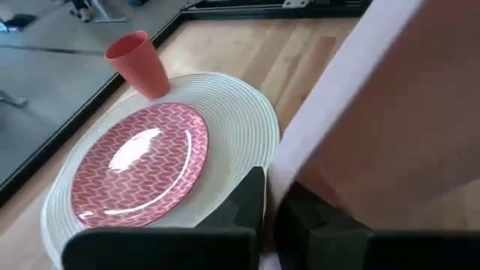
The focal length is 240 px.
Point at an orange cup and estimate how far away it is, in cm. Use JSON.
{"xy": [130, 55], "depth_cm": 38.2}
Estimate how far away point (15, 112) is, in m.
2.181
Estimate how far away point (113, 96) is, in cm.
52.3
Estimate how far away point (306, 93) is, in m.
0.376
